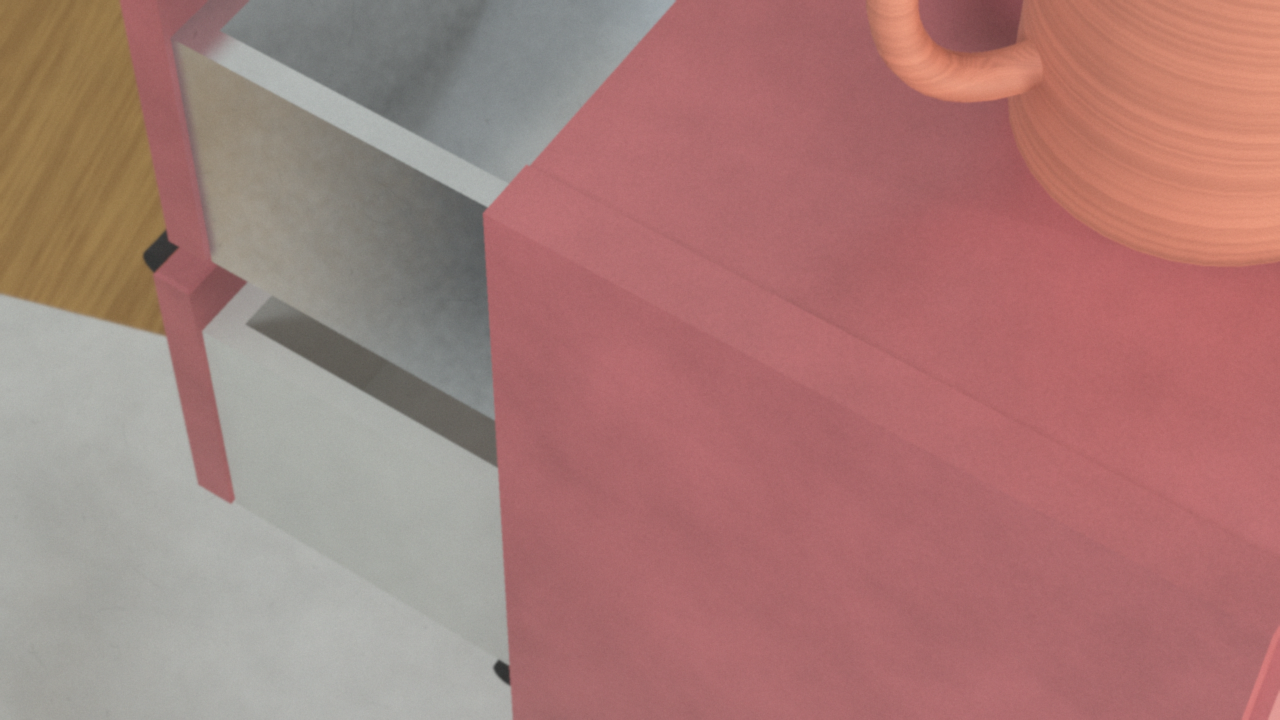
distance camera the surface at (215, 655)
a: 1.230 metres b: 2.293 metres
a: 1.230 metres
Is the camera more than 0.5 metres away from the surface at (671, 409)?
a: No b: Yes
b: Yes
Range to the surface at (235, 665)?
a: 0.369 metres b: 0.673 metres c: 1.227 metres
c: 1.227 metres
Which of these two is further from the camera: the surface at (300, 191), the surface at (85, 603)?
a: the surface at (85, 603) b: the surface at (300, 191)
a: the surface at (85, 603)
